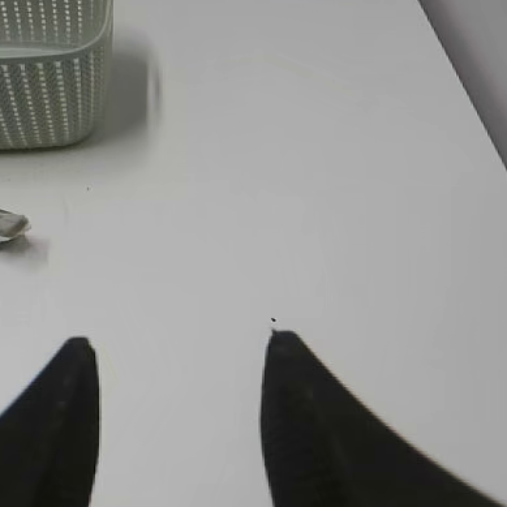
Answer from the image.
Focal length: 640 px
(1) A puck slides from the basket at (12, 77) horizontally toward the right border of the image. Will it go over the image's central vertical line?
Solution: Yes.
(2) In which direction, right or left, would the basket at (12, 77) travel across the frame if it were brought toward the middle?
Solution: Right.
